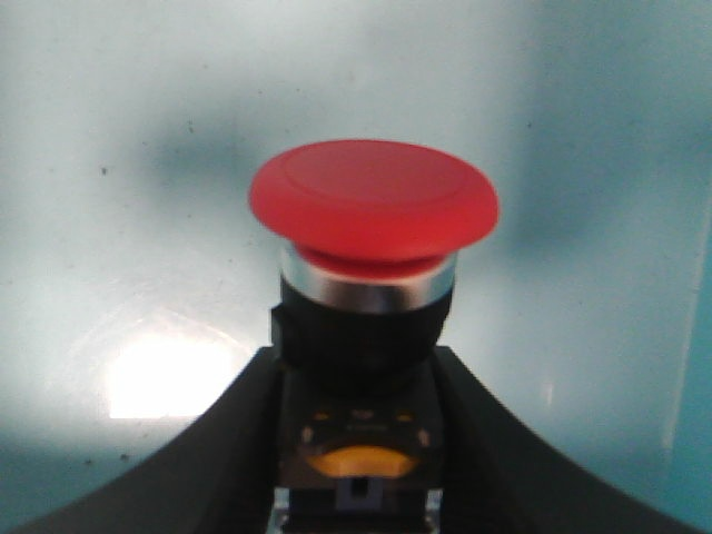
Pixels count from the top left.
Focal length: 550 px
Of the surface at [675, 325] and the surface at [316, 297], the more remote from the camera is the surface at [675, 325].
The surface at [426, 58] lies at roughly 15.4 cm from the camera.
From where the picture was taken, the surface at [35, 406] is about 16.2 cm away.
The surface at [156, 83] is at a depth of 14.9 cm.
